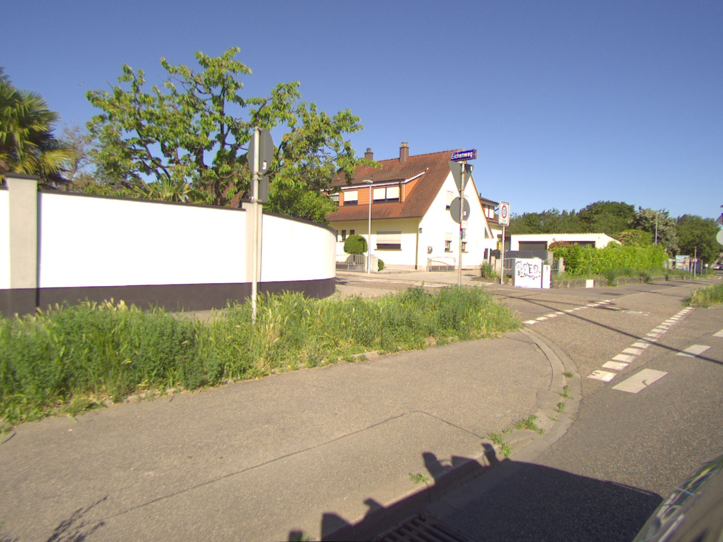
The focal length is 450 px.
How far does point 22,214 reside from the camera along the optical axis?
20.9 feet

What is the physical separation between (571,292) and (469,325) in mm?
10822

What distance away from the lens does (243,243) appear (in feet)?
30.0

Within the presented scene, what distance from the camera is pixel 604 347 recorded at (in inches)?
303

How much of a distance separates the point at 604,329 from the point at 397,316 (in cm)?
501

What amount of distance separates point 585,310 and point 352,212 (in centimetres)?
1922

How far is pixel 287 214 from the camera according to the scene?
10.3 meters

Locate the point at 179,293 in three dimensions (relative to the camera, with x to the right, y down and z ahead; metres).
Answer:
(-3.41, 0.41, 8.18)

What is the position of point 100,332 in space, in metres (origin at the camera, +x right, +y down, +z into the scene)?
(-2.31, 0.52, 3.82)

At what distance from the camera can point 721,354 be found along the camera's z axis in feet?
24.7

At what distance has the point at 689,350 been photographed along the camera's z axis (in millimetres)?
7577

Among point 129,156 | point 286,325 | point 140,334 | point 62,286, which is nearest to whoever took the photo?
point 140,334

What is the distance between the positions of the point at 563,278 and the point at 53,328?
1943cm

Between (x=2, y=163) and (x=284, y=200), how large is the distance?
6.59 metres

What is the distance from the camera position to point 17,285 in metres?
6.37

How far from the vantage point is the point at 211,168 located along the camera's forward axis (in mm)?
10348

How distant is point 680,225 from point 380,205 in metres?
73.1

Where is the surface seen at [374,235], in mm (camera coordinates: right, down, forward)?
(800, -2264, 29306)

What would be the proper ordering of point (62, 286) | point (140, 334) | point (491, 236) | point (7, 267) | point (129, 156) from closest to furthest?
point (140, 334) < point (7, 267) < point (62, 286) < point (129, 156) < point (491, 236)

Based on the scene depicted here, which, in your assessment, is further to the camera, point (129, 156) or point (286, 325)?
point (129, 156)

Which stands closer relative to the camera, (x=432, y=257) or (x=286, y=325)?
(x=286, y=325)

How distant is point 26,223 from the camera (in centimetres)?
641

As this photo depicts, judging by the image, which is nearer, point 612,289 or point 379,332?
point 379,332
